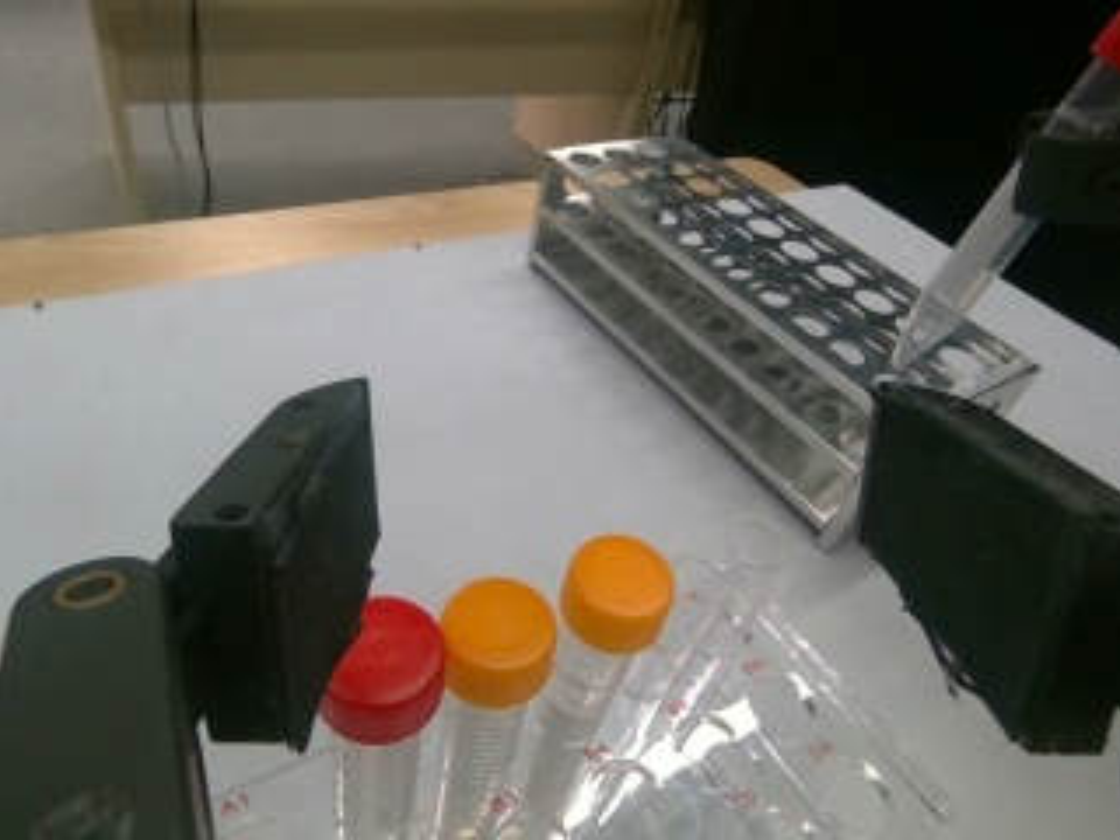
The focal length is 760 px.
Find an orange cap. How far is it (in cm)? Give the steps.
Location: (498, 624)
Opposite edges: (498, 579), (498, 705)
Size in the image = 705 - 579 = 126 px
Actual size ≈ 2.1 cm
Distance = focal length × actual size / size in the image = 760 × 2.1 / 126 = 12.7 cm
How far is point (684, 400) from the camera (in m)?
0.372
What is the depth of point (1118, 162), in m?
0.201
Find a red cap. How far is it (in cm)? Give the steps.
Location: (386, 691)
Opposite edges: (363, 741), (421, 610)
Size in the image = √((421 - 363)² + (741 - 610)²) = 143 px
Actual size ≈ 2.1 cm
Distance = focal length × actual size / size in the image = 760 × 2.1 / 143 = 11.2 cm
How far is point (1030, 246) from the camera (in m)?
1.109
